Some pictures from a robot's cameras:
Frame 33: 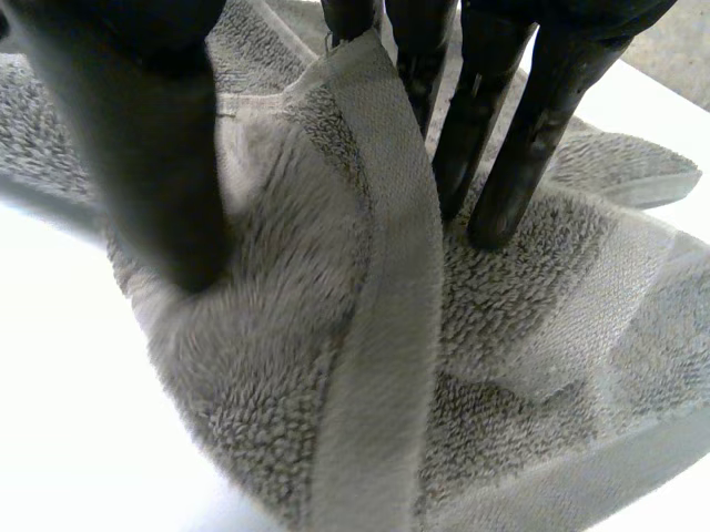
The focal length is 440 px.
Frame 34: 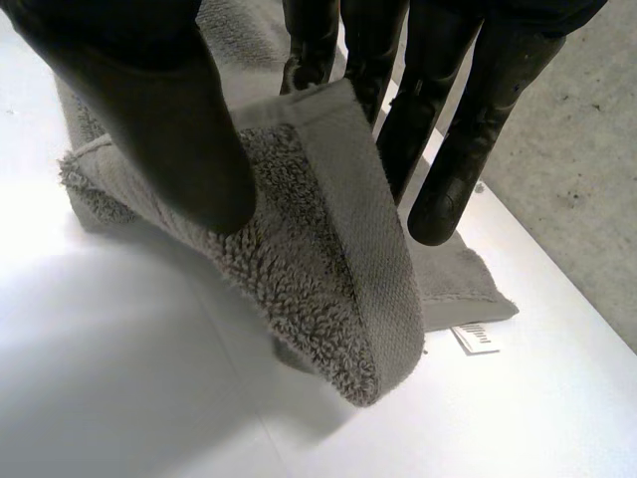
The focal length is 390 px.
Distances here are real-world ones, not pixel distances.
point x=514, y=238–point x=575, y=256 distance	95 millimeters
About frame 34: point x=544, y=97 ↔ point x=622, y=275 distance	260 millimeters
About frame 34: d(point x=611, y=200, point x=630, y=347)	193 millimeters
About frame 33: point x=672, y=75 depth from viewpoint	603 millimeters
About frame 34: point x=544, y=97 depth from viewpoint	541 millimeters
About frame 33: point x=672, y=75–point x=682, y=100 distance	57 millimeters
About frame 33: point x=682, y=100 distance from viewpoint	571 millimeters
